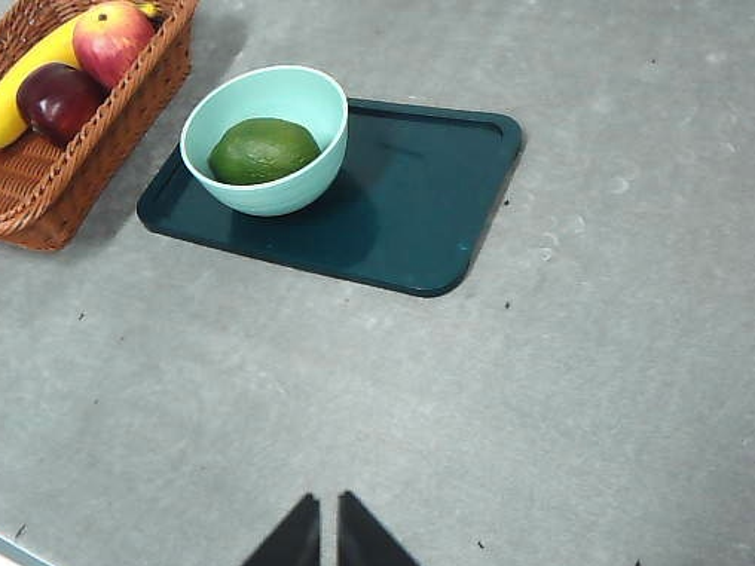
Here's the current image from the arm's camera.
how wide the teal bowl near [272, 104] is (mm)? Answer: 123 millimetres
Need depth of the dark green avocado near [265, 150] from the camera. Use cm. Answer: 46.4 centimetres
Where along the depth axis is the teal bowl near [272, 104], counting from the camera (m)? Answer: 0.507 metres
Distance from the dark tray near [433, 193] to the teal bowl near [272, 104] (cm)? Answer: 14.2 centimetres
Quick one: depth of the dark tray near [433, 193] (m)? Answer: 0.473 metres
